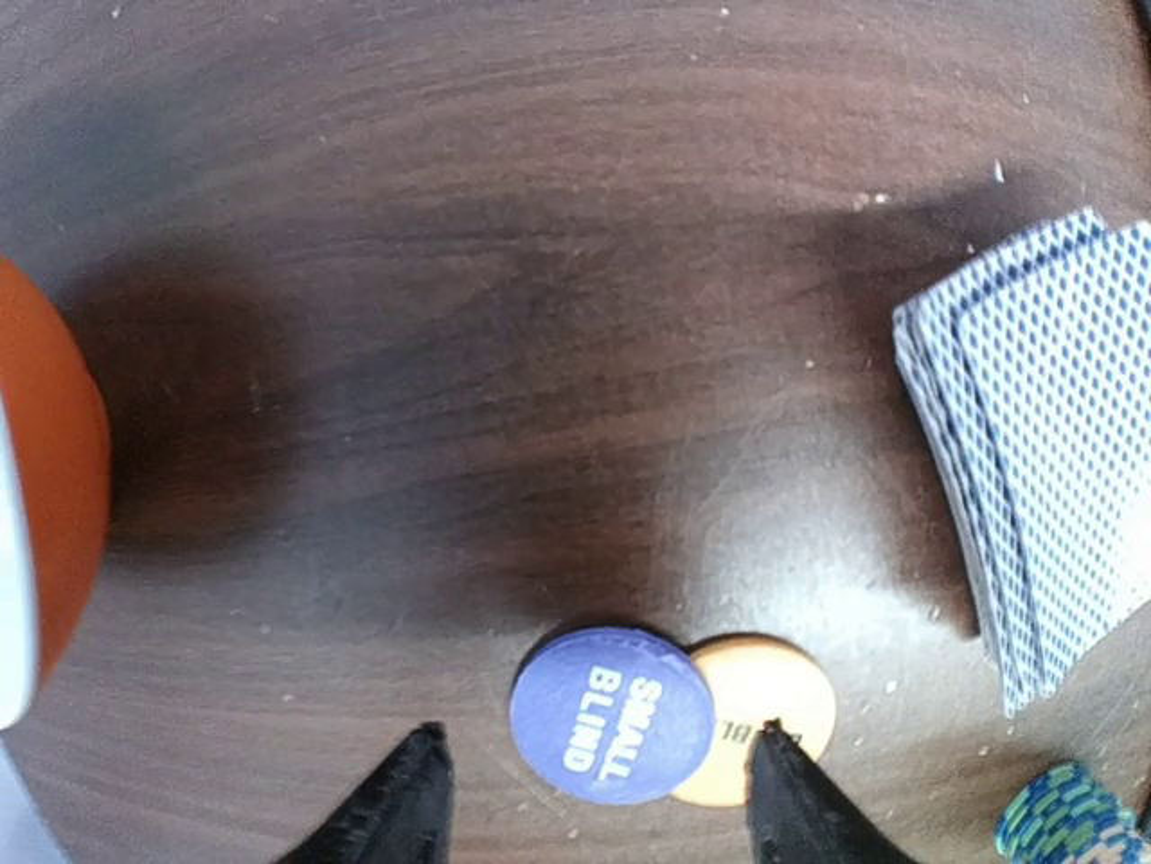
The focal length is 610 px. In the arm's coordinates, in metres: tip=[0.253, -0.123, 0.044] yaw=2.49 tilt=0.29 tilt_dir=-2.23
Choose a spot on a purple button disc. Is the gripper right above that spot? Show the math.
Purple button disc: at (614, 711)
Where the gripper would land: (599, 676)
Error right in the image ≈ 0.003 m
Error up in the image ≈ -0.009 m
Image right, in the arm's axes = (cos(yaw), sin(yaw)) = (cos(2.49), sin(2.49)) = (-0.795, 0.606)
Image up, in the arm's axes = (-sin(yaw), cos(yaw)) = (-0.606, -0.795)
Move = error right · image right + error up · image up = 0.003 · (-0.795, 0.606) + (-0.009) · (-0.606, -0.795) = (0.003, 0.009) m
New position = tip + move = (0.253, -0.123) + (0.003, 0.009) = (0.256, -0.114) m
Distance to move = √(0.003² + 0.009²) = 0.009 m
Lined up (within 0.02 m)? 0.009 < 0.02, so yes
